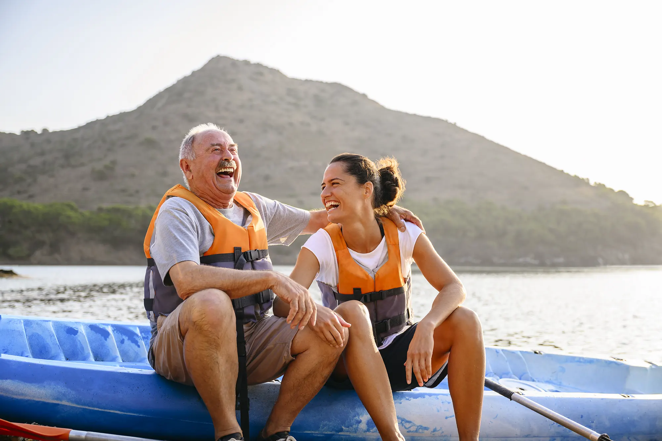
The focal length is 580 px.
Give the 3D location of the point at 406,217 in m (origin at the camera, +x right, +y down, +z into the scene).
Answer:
(0.42, -0.02, 3.20)

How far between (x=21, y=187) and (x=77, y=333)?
66567mm

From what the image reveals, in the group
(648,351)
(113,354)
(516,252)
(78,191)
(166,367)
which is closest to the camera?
(166,367)

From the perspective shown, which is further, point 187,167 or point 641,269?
point 641,269

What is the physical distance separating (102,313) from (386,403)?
14920 mm

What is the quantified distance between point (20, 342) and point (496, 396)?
10.00 ft

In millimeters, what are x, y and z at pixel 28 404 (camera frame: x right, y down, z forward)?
(-1455, 885, 2770)

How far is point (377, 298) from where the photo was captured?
2906mm

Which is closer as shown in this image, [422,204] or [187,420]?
[187,420]

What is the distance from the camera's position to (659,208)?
65688 mm

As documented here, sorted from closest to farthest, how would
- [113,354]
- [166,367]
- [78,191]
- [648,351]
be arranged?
[166,367], [113,354], [648,351], [78,191]

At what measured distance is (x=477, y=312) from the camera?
1758 centimetres

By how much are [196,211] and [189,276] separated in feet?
1.36

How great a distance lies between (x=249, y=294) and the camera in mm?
2467

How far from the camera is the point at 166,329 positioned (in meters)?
2.44

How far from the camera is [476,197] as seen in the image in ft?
210

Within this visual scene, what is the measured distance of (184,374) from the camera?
2.58 meters

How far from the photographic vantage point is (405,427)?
2.86 m

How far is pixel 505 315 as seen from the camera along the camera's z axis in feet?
57.5

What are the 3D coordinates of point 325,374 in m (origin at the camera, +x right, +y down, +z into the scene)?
(-0.02, 0.68, 2.54)

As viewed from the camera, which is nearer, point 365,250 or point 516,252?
point 365,250

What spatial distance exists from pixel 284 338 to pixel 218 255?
1.63 ft

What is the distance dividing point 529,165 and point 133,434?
78.3 meters
